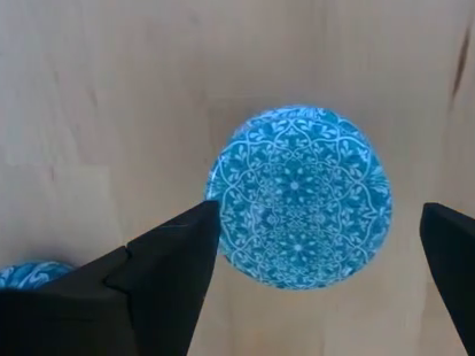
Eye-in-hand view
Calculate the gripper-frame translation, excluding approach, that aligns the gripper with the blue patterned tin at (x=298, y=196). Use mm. 6 mm to the left, 6 mm up
